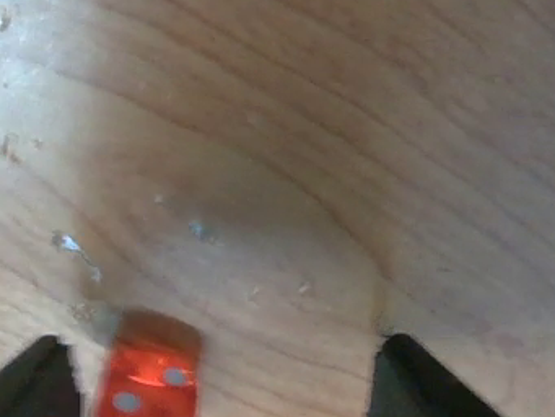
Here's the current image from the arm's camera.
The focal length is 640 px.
Depth reading at the point at <111, 334>? Roughly 10.4 cm.
What's the spatial distance between the point at <417, 254> and the point at <375, 324>? Roughly 1.5 cm.
Say which is nearer to the lens: the point at <254, 74> or the point at <554, 409>. The point at <254, 74>.
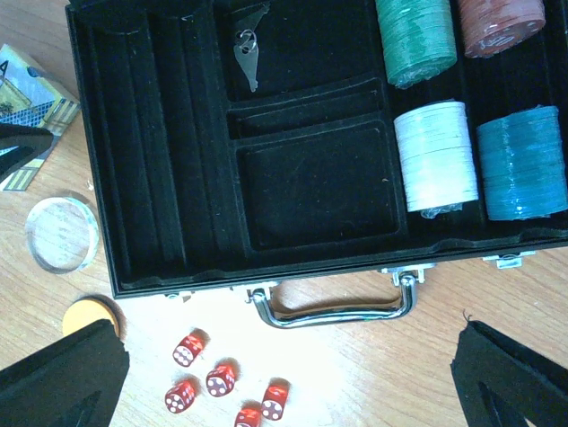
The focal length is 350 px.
Depth reading at the point at <424, 374>? Roughly 23.8 cm.
What's the spatial distance between the point at <282, 76> and the point at <105, 103>? Roughly 12.8 cm.
